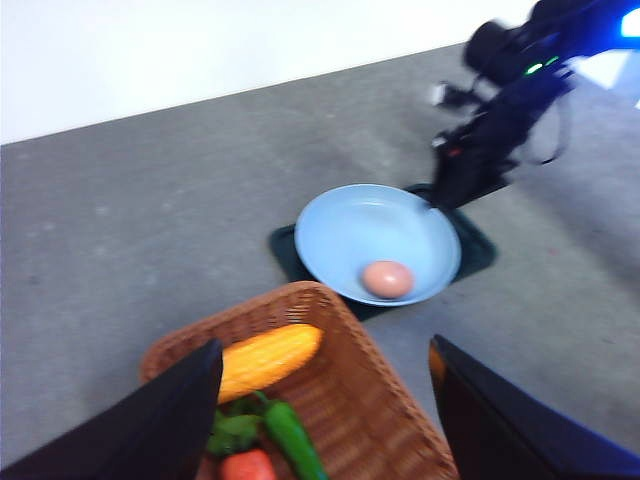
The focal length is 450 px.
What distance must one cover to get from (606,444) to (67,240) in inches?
24.70

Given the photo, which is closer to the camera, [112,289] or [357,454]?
[357,454]

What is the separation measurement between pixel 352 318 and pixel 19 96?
0.59 meters

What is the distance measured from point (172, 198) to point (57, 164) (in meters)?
0.19

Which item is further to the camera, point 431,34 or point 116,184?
point 431,34

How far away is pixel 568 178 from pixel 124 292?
0.68m

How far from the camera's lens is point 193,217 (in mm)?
618

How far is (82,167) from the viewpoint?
0.67 metres

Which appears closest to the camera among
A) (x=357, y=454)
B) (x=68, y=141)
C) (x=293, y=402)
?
(x=357, y=454)

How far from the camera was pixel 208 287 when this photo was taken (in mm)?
542

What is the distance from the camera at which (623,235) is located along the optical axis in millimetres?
660

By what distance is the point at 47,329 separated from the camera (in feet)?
1.61

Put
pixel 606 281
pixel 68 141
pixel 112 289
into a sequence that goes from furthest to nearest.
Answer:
pixel 68 141 → pixel 606 281 → pixel 112 289

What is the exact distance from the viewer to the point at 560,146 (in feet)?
2.59

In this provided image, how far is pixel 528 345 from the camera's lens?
0.52 m

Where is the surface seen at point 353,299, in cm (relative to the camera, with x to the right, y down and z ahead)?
(2.4, 7.1, 53.3)

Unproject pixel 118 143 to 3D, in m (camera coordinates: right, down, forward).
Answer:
(-0.333, -0.149, 0.710)

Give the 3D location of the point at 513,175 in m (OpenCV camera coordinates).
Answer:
(0.291, -0.103, 0.734)

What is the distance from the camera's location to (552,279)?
1.945ft

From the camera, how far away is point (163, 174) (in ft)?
2.20

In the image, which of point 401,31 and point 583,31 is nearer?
point 583,31

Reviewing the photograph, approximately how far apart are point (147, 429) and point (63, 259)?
55.6cm

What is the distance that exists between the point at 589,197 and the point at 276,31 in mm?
585
